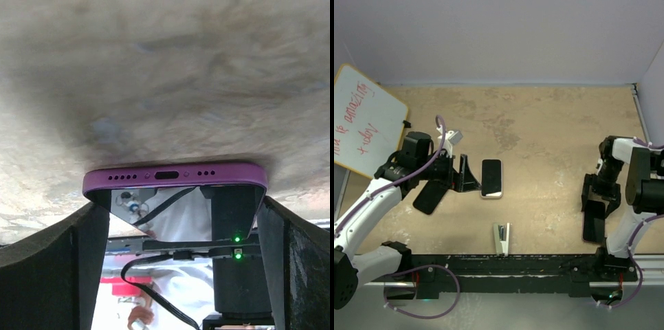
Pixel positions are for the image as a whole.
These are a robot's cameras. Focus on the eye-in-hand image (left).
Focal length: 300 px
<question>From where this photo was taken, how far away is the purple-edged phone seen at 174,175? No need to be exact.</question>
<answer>About 11 centimetres.</answer>
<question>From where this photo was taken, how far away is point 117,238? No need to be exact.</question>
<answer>About 31 centimetres.</answer>
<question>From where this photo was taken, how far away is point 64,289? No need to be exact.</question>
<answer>About 9 centimetres.</answer>
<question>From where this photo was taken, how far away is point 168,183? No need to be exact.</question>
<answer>About 11 centimetres.</answer>
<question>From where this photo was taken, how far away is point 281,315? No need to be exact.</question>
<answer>About 10 centimetres.</answer>
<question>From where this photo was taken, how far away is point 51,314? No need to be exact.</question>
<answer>About 8 centimetres.</answer>
